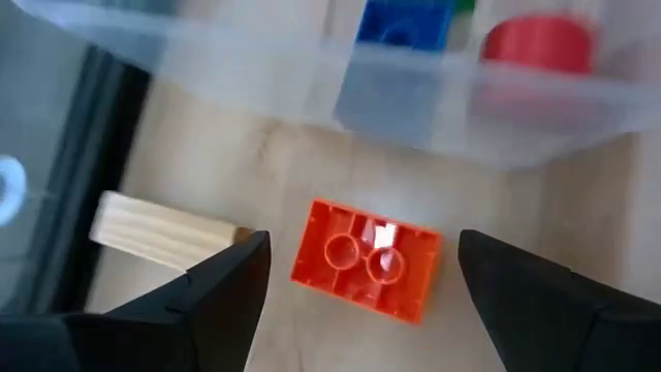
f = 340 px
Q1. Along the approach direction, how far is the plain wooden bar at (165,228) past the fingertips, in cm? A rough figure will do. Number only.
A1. 4

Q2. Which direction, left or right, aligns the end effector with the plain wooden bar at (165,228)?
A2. left

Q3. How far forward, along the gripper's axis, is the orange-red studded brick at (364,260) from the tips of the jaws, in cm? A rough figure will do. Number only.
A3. 1

